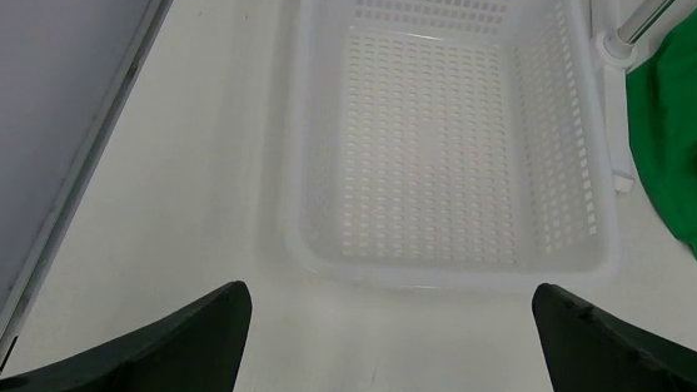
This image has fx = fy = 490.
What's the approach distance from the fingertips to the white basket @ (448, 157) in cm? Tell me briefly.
Looks like 30.1 cm.

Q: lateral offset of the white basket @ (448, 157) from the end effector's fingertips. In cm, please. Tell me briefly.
Approximately 4.7 cm right.

